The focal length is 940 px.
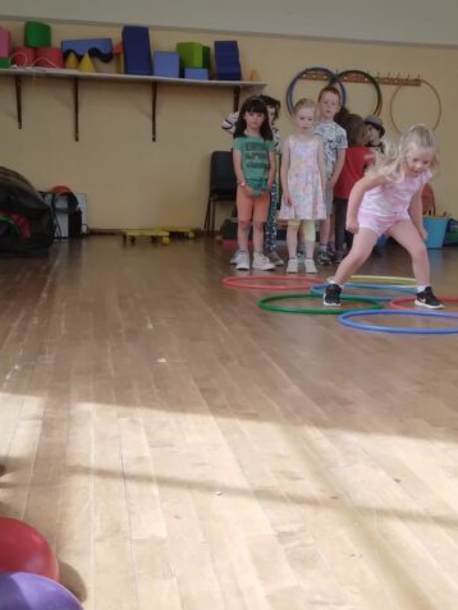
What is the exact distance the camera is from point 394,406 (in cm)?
295

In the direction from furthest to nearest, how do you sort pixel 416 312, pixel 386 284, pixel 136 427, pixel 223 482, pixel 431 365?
1. pixel 386 284
2. pixel 416 312
3. pixel 431 365
4. pixel 136 427
5. pixel 223 482

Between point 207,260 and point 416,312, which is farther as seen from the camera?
point 207,260

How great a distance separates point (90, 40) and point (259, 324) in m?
5.65

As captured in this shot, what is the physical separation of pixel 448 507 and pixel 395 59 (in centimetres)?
851

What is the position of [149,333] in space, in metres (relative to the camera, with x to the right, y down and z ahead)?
(-0.34, 0.12, 4.16)

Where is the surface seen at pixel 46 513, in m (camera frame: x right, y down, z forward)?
(-0.38, 0.44, 2.05)

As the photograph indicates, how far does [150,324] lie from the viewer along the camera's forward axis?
14.4ft

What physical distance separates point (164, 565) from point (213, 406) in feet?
3.82

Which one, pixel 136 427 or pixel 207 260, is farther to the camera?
pixel 207 260

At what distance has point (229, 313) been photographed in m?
4.72

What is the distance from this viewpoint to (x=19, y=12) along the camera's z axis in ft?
30.2

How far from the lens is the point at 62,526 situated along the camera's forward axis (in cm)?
198

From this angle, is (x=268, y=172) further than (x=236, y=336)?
Yes

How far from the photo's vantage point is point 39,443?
2.55 meters

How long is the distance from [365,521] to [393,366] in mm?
1615

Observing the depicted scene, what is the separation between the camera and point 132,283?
5840 millimetres

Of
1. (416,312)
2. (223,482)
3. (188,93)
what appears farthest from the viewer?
(188,93)

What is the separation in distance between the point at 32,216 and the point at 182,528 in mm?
5755

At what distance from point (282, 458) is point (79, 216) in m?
7.21

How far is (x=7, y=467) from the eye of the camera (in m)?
2.36

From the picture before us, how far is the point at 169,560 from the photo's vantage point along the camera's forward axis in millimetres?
1805

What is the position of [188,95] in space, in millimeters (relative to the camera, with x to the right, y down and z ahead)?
(-394, -2118, 9636)
